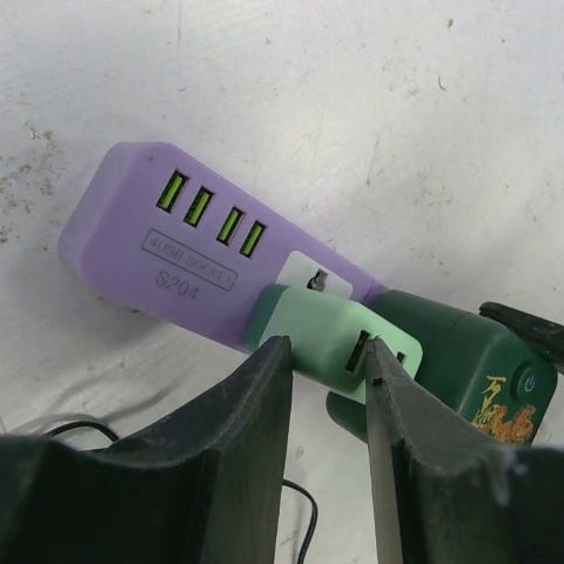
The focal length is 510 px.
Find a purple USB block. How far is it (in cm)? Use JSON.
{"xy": [175, 243], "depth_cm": 15.5}
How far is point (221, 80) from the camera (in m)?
0.186
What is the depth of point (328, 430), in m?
0.250
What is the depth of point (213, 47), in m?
0.182
